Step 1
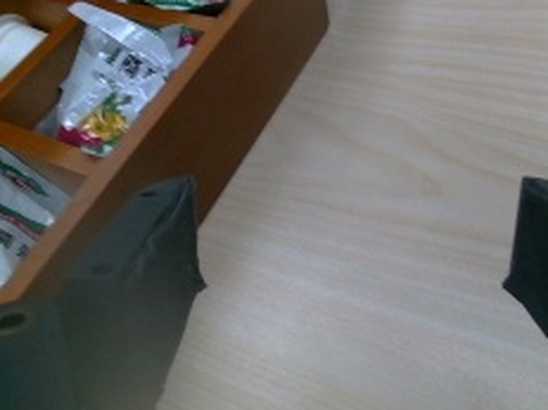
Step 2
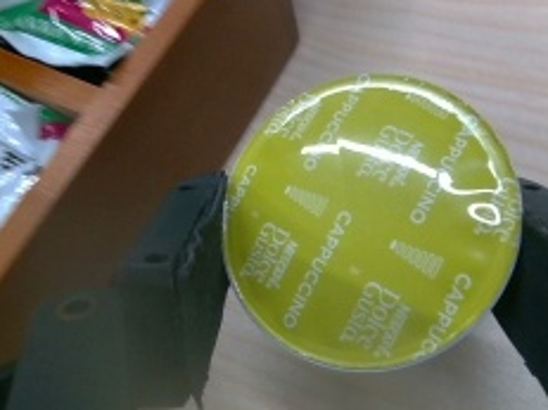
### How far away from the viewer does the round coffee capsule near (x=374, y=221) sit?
8 cm

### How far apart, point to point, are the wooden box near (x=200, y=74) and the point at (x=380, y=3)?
8 cm

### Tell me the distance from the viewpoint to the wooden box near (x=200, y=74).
13 cm

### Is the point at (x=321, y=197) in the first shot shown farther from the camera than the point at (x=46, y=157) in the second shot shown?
Yes

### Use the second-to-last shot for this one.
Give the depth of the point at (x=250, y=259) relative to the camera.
18 cm

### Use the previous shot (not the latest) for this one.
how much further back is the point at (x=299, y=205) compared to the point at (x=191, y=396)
3 cm

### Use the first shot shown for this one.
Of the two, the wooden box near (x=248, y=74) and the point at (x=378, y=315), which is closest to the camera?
The point at (x=378, y=315)

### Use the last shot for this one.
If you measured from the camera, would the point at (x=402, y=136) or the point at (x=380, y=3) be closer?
The point at (x=402, y=136)

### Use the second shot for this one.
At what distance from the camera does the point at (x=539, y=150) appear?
14 cm

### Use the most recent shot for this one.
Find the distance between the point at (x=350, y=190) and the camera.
8 cm

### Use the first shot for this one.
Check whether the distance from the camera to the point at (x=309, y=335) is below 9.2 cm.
No

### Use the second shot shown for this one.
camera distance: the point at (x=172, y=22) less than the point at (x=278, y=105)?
Yes

